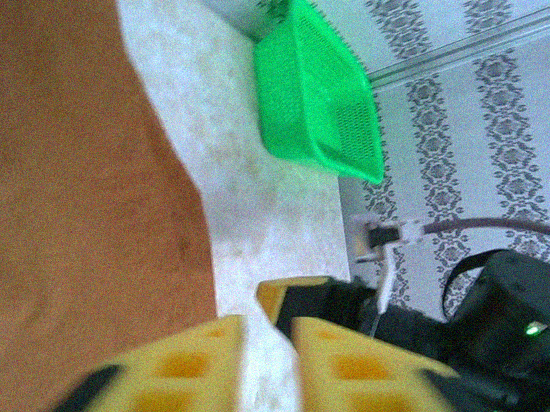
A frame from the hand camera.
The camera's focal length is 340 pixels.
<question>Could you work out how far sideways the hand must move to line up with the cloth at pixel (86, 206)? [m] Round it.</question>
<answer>With respect to the gripper tips, the lateral displacement of the cloth at pixel (86, 206) is 0.15 meters left.</answer>
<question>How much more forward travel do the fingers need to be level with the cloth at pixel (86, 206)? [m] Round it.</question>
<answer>The gripper's remaining advance to be level with the cloth at pixel (86, 206) is 0.17 meters.</answer>
